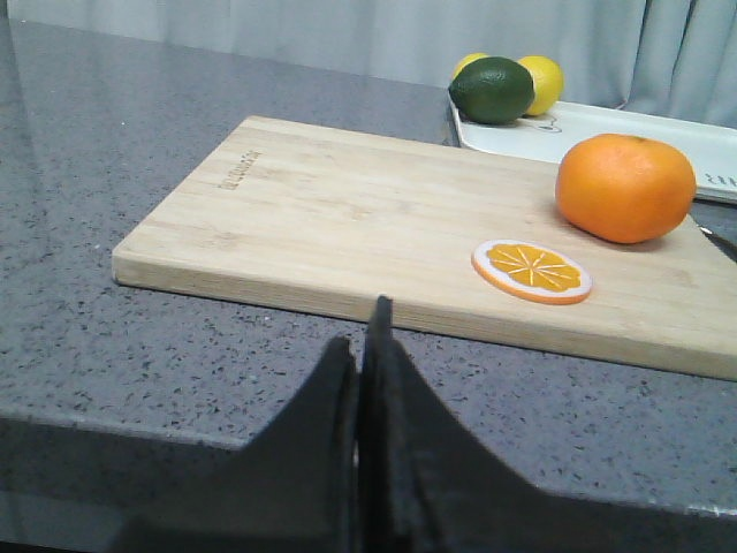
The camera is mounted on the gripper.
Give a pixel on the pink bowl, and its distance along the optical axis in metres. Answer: Pink bowl not visible
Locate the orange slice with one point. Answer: (532, 270)
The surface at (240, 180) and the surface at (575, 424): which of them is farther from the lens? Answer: The surface at (240, 180)
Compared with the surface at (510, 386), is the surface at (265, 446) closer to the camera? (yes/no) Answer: Yes
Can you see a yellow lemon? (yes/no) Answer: Yes
